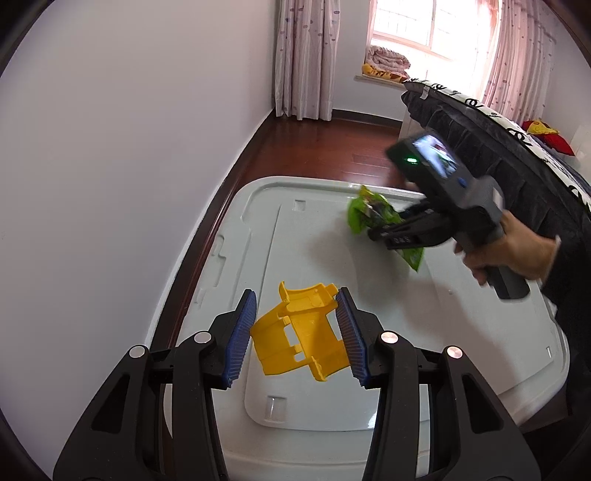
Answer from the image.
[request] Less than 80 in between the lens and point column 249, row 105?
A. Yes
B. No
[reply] A. Yes
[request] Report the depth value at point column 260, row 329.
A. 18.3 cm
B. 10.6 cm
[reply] B. 10.6 cm
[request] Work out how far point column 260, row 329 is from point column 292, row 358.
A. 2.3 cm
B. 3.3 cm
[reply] A. 2.3 cm
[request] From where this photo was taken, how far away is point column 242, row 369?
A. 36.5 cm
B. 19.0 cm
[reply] B. 19.0 cm
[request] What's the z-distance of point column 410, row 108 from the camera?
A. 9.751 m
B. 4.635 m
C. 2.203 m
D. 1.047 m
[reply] D. 1.047 m
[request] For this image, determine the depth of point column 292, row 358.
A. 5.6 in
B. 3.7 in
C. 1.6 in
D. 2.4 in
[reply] B. 3.7 in
